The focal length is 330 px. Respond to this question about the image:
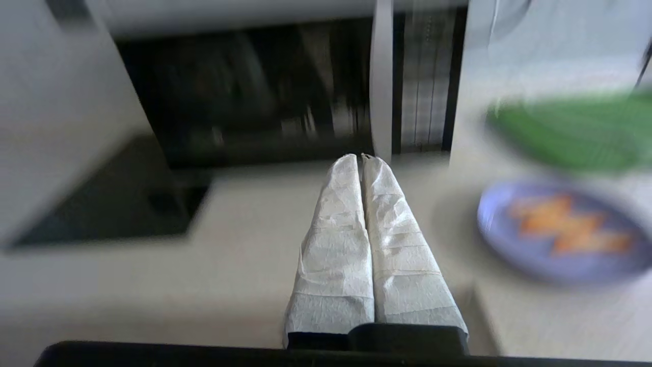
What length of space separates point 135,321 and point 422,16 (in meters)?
0.530

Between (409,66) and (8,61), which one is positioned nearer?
(409,66)

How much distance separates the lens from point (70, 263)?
1.524 ft

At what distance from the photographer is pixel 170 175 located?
603 millimetres

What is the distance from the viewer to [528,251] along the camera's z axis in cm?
38.4

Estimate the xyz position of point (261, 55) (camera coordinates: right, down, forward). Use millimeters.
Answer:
(-94, -183, 462)

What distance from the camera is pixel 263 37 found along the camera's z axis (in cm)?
44.8

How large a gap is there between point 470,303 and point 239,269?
27.6 centimetres

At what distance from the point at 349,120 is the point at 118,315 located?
1.360 feet

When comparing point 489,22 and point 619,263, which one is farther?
point 489,22

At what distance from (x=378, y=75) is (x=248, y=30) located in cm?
19.0

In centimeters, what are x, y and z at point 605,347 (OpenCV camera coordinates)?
(25.4, 14.9, 29.7)

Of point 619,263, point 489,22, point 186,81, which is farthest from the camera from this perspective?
point 489,22

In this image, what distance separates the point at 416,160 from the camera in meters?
0.551

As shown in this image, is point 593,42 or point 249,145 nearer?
point 249,145

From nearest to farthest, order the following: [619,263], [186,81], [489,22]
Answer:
[619,263], [186,81], [489,22]

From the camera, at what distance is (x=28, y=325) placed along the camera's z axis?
1.387 feet

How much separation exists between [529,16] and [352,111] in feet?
1.888

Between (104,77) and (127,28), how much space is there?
1.886 feet

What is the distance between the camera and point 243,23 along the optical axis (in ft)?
1.434

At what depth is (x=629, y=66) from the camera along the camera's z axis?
0.704 metres

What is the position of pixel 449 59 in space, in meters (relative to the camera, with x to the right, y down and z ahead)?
(0.167, -0.173, 0.449)

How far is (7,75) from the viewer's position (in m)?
0.893
